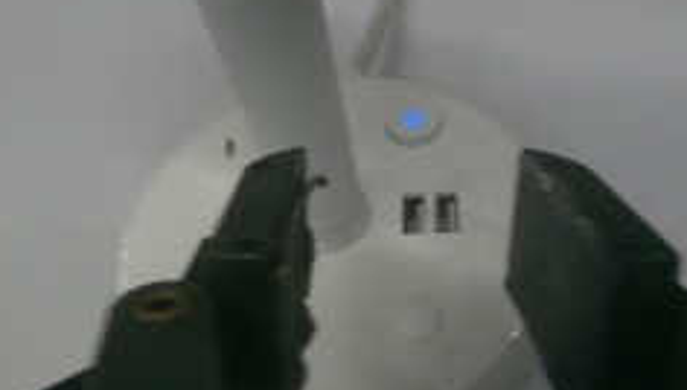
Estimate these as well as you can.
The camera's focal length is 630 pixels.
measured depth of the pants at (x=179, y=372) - Not in frame
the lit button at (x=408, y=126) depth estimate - 183 millimeters
